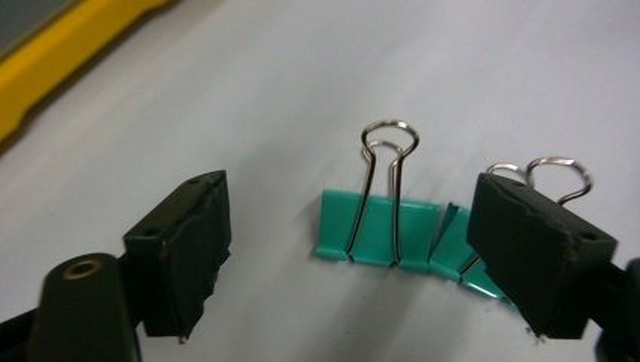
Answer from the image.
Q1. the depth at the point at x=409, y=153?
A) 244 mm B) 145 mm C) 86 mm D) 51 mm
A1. B

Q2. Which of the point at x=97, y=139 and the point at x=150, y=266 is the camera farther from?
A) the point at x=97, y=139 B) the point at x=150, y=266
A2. A

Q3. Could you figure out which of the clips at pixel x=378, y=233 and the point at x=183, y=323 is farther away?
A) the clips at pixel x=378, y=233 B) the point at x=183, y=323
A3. A

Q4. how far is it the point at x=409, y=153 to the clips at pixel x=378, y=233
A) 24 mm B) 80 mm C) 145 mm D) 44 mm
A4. D

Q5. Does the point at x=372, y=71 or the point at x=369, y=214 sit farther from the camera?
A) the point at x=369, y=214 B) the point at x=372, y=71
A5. B

